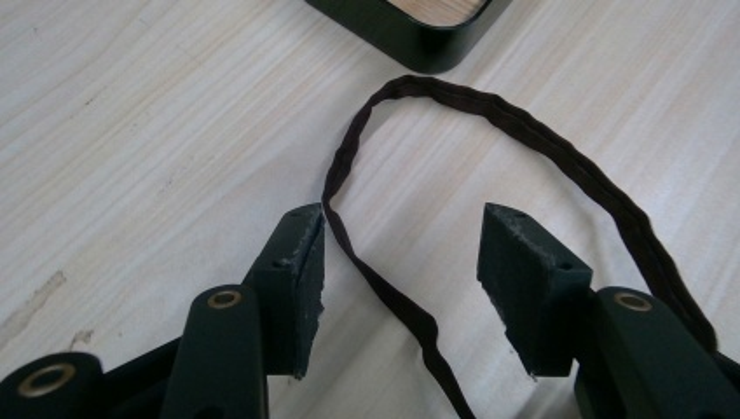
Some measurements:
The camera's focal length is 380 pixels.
[request] What's the camera depth reading for the surface at (x=702, y=185)? Round it.
[reply] 6 inches or so.
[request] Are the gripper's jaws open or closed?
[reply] Open
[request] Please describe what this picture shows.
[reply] A dark, narrow strip of fabric lies curved on a pale wood-grain surface between and around two black gripper jaws, with part of a dark rounded frame-like object at the top.
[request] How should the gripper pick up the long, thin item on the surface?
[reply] It should close its jaws on a section of the strip lying between them and lift gently, as the strip is limp.
